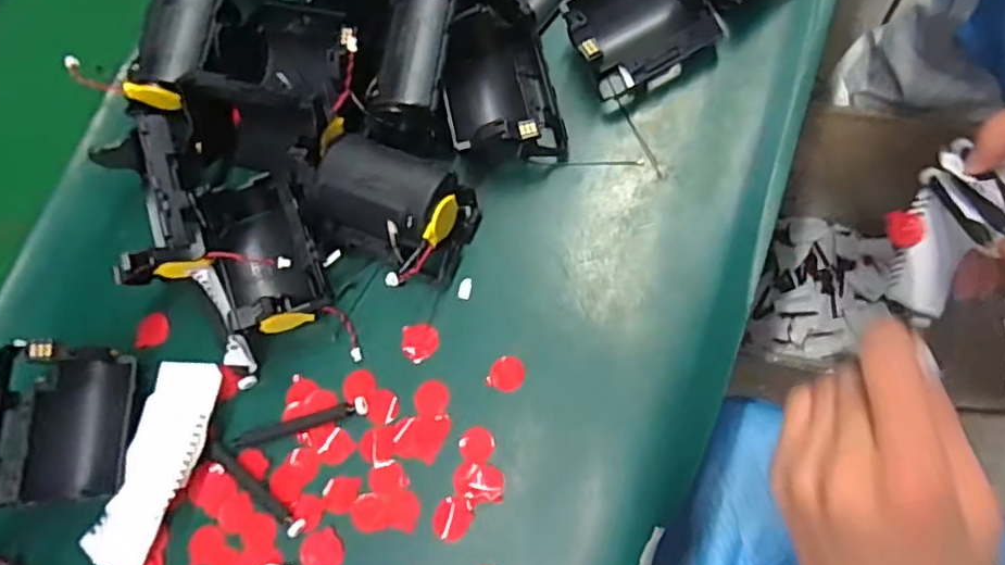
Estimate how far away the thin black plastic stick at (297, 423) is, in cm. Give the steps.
Opposite edges: (229, 447), (366, 404)
Actual size ≈ 6.8 cm
Size in pixels = √((366 − 229)² + (447 − 404)²) = 144 px
Focal length ≈ 640 px
Distance from the camera = focal length × actual size / size in pixels = 640 × 6.8 / 144 = 30.2 cm
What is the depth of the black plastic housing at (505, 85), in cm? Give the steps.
Opposite edges: (492, 10), (493, 164)
Actual size ≈ 7.7 cm
Size in pixels = √((493 − 492)² + (164 − 10)²) = 154 px
Distance from the camera = focal length × actual size / size in pixels = 640 × 7.7 / 154 = 32.0 cm
